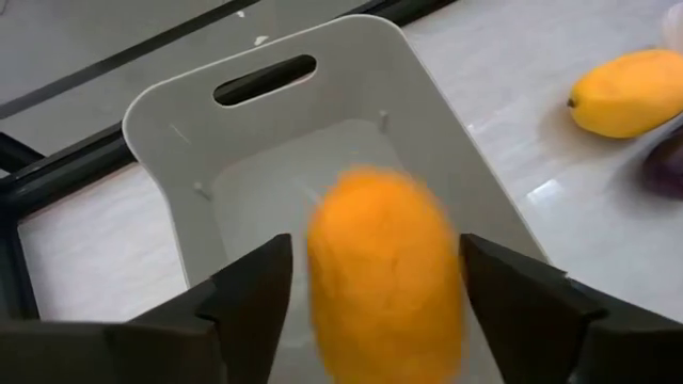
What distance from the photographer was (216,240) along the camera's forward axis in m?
0.211

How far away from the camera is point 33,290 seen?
21.4 centimetres

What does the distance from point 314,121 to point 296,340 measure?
139 mm

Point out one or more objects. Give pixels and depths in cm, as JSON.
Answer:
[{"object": "orange fruit", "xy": [386, 274], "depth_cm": 10.6}]

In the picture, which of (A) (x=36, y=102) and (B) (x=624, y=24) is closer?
(B) (x=624, y=24)

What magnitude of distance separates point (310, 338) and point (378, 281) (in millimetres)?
112

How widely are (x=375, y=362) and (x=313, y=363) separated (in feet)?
0.337

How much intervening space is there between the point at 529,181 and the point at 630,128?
0.066m

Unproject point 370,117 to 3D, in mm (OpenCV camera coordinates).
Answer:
(18, -54, 240)

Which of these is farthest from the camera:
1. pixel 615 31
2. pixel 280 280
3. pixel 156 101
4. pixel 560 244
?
pixel 615 31

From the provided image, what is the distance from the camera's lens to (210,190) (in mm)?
230

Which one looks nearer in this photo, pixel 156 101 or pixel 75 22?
pixel 156 101

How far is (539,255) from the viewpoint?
0.129 m

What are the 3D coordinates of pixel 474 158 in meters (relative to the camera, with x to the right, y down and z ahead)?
(0.056, -0.016, 0.148)

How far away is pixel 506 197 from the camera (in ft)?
0.448

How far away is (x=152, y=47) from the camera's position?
4.269 ft

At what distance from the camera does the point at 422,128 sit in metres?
0.183

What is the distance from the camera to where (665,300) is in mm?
197
